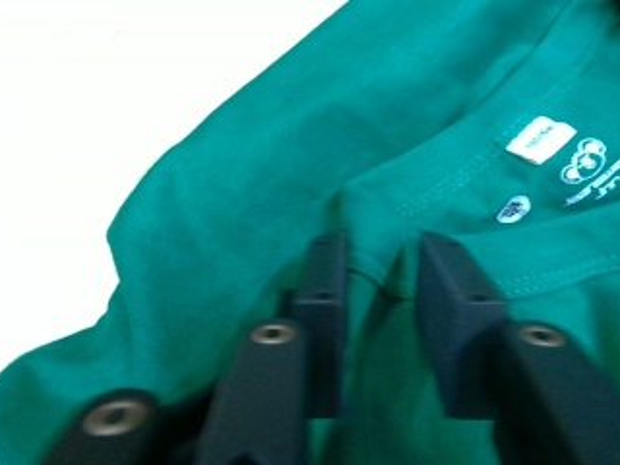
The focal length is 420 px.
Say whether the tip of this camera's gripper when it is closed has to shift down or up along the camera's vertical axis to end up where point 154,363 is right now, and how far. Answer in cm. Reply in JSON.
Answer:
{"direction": "down", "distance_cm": 2.0}

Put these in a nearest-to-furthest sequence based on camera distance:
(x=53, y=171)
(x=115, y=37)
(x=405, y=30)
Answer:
(x=405, y=30) < (x=53, y=171) < (x=115, y=37)

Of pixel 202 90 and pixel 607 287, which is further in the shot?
pixel 202 90

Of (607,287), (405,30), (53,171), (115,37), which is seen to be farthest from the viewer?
(115,37)

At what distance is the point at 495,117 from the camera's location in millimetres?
108

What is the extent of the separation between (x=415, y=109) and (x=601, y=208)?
49mm

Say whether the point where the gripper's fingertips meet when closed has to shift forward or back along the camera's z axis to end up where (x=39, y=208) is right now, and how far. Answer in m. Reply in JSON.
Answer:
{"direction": "forward", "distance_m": 0.021}

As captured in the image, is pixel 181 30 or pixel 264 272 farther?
pixel 181 30

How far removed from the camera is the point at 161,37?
15.8 cm

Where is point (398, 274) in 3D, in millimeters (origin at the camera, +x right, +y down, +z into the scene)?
(20, 9, 94)

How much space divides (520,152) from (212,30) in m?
0.12

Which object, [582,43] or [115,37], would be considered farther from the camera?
[115,37]

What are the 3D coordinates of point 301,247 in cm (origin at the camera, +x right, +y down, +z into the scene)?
(-0.2, 0.3, 10.0)

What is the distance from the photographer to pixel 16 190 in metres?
0.14

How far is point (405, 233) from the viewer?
0.10 m

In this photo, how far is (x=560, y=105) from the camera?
0.352 ft

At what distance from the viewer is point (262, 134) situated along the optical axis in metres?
0.10

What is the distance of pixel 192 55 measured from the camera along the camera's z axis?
154 millimetres

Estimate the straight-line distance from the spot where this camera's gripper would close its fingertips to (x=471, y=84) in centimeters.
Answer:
5.6

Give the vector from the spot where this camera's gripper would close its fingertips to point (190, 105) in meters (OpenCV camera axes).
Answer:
(-0.058, -0.051, 0.033)

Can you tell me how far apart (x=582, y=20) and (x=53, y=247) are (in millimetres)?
176

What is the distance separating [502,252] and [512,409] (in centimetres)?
4.2

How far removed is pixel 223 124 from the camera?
0.329ft

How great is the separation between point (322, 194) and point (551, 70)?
0.08 metres

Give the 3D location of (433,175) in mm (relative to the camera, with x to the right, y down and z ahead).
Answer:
(30, -14, 101)

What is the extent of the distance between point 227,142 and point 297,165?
0.65 inches

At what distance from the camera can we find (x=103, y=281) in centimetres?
12.3
